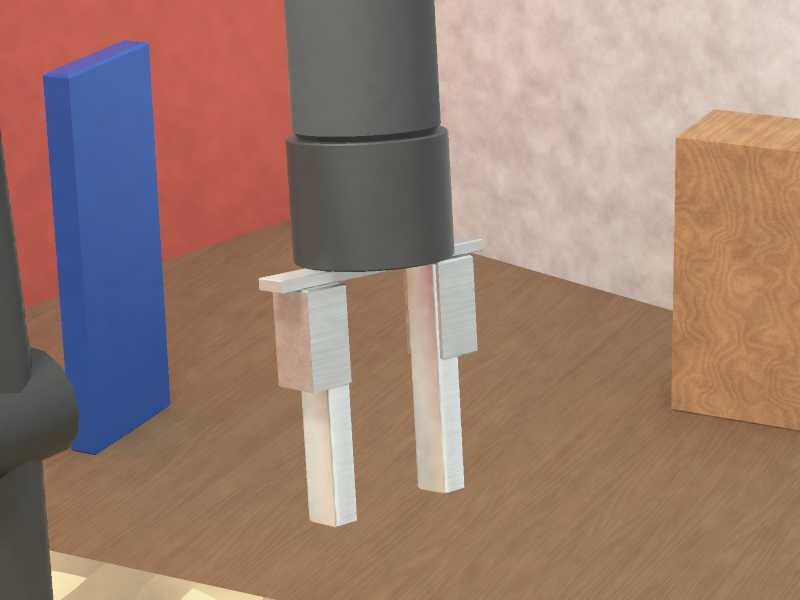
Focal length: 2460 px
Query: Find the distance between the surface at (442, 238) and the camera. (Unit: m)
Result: From the look of it, the surface at (442, 238) is 1.15 meters from the camera.
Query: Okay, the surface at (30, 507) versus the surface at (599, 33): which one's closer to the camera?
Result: Between the surface at (30, 507) and the surface at (599, 33), the lens is nearest to the surface at (30, 507).
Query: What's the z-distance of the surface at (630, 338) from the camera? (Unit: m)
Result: The distance between the camera and the surface at (630, 338) comes out to 4.38 meters.
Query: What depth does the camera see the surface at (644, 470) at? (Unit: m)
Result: In this image, the depth of the surface at (644, 470) is roughly 3.84 meters.
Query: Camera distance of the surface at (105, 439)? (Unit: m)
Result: Along the camera's viewing axis, the surface at (105, 439) is 3.96 meters out.
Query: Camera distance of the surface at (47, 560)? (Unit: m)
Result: Seen from the camera, the surface at (47, 560) lies at a depth of 1.41 meters.
